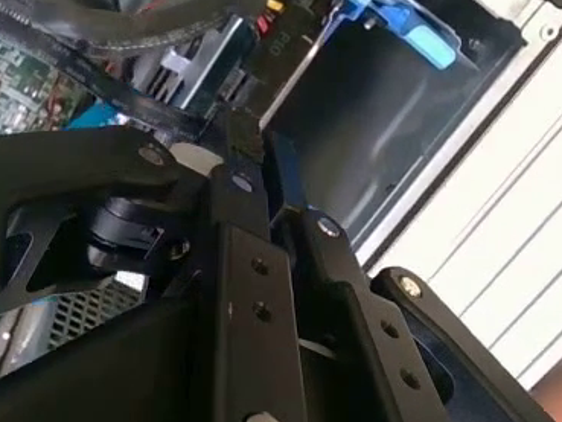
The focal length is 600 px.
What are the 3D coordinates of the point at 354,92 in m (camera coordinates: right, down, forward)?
(0.030, -0.050, 0.255)

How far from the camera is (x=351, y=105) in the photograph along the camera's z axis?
0.250 meters

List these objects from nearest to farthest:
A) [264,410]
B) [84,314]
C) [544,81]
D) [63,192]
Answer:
[264,410], [63,192], [84,314], [544,81]

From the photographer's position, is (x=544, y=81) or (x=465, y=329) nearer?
(x=465, y=329)

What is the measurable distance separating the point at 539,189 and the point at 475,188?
0.043 meters

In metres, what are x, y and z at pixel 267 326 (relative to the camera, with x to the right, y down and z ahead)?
(-0.002, 0.016, 0.083)

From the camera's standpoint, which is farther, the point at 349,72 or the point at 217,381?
the point at 349,72

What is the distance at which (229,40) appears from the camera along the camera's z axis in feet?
0.579

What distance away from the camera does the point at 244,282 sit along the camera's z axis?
88 mm

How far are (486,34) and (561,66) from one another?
0.703 feet

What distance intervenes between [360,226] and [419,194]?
23mm

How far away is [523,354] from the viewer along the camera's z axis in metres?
0.458

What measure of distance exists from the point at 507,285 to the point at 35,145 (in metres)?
0.388

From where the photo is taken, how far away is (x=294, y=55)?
6.94 inches

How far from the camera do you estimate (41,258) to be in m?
0.100

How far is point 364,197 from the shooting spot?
21.1 centimetres

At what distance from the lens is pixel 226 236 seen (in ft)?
0.317
